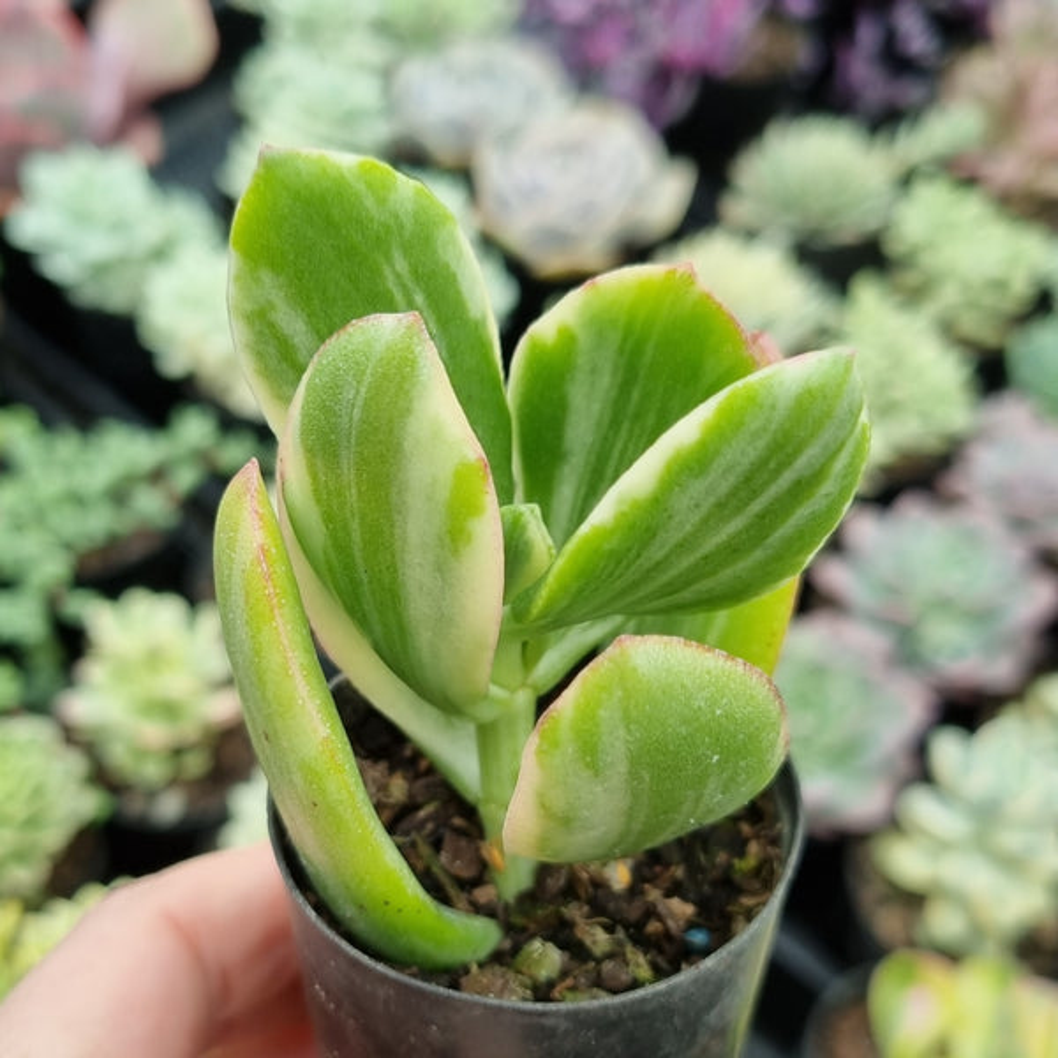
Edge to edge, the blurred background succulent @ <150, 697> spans 0.05 meters.
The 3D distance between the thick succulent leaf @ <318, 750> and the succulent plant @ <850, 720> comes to 0.25 meters.
